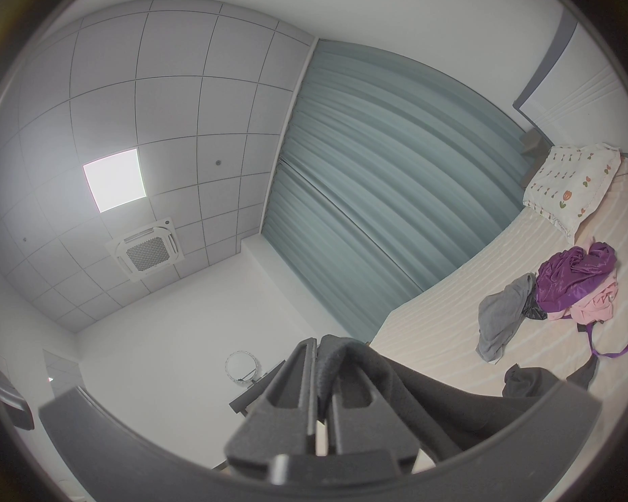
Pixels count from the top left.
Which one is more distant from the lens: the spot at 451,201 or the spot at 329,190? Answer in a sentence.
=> The spot at 329,190 is the farther one.
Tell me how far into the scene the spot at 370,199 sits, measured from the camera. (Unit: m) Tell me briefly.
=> Looks like 1.72 meters.
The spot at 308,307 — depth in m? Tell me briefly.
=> 2.91 meters from the camera.
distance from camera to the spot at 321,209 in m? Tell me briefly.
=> 2.22 meters from the camera.
